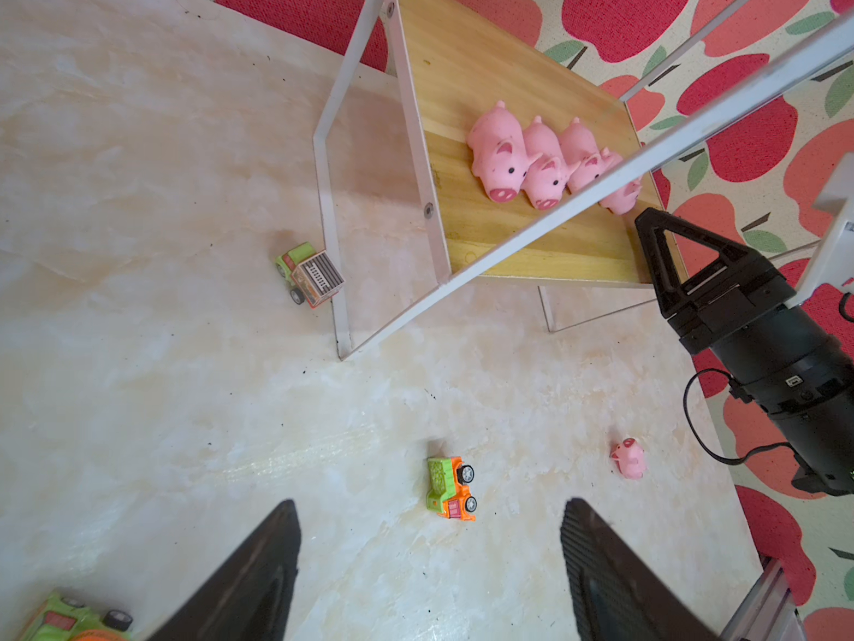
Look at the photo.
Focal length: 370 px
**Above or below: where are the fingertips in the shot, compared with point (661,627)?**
Above

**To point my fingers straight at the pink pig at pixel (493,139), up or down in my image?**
Up

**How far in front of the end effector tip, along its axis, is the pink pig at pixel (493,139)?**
About 0.152m

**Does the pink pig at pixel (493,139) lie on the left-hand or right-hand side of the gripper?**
Right

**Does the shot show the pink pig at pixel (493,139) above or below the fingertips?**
Above

